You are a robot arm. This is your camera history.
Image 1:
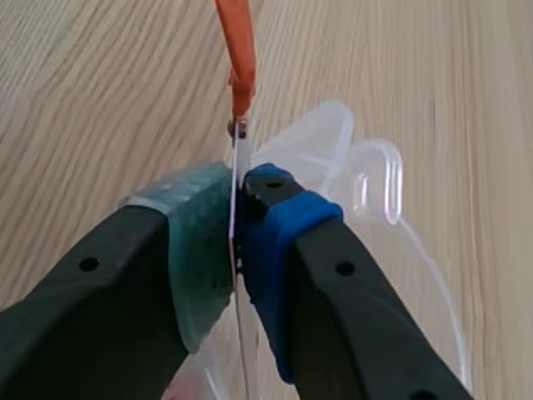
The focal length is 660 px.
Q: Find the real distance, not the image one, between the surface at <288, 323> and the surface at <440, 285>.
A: ~26.5 centimeters
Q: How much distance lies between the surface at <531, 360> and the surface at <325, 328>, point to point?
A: ~34.1 centimeters
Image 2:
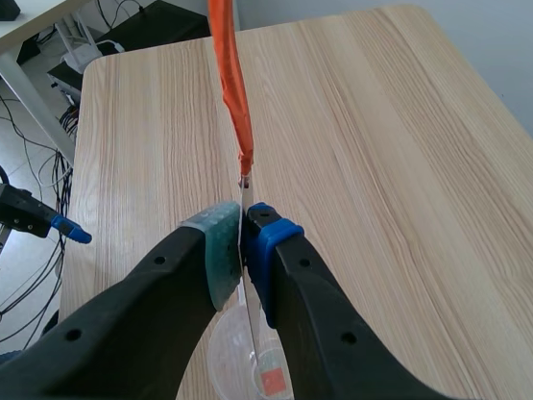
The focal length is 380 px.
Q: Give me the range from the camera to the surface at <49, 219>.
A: ~33.4 centimeters
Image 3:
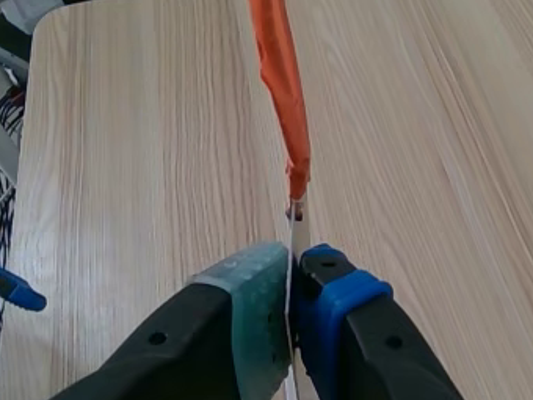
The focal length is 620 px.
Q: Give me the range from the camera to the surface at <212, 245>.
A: ~47.7 centimeters
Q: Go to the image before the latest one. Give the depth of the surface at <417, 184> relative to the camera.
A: ~46.1 centimeters
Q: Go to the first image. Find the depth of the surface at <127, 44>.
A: ~28.5 centimeters
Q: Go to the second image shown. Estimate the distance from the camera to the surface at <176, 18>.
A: ~119.1 centimeters
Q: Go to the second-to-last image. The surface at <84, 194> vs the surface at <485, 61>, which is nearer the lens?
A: the surface at <84, 194>
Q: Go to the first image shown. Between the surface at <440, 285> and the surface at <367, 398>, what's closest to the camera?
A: the surface at <367, 398>
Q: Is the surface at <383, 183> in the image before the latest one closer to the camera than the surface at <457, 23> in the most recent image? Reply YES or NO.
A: YES
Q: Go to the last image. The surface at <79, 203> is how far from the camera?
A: ~52.4 centimeters
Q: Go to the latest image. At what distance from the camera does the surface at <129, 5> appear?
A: ~67.6 centimeters
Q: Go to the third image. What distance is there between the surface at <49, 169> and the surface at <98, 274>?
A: ~12.4 centimeters
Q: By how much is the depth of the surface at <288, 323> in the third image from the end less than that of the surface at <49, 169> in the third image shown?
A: 44.7 centimeters
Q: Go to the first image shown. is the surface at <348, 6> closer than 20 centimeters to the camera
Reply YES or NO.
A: NO
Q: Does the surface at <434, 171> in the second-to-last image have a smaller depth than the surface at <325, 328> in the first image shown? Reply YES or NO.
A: NO
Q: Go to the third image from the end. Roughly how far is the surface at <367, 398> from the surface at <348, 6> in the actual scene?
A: ~38.3 centimeters
